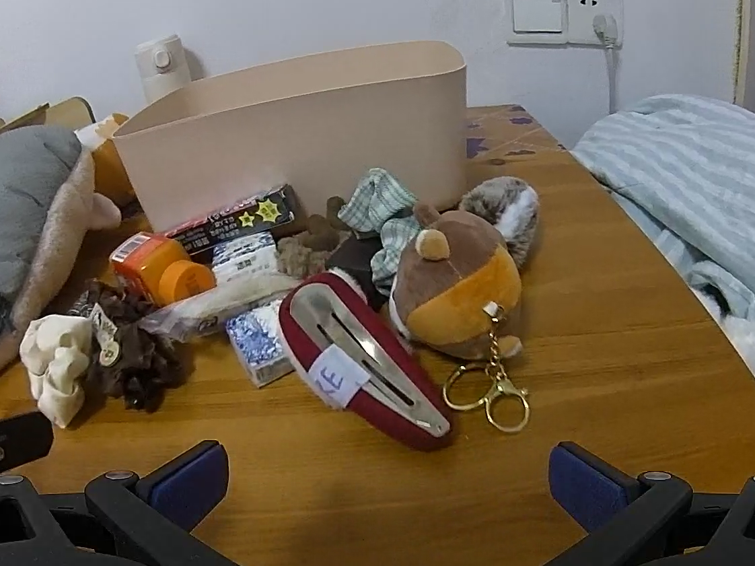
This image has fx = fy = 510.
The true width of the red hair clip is 5 centimeters.
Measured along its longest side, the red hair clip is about 10 centimeters.
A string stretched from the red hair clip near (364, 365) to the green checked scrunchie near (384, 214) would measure 10 centimeters.
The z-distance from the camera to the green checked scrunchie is 28 centimeters.
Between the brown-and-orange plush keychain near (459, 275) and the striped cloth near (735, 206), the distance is 32 centimeters.
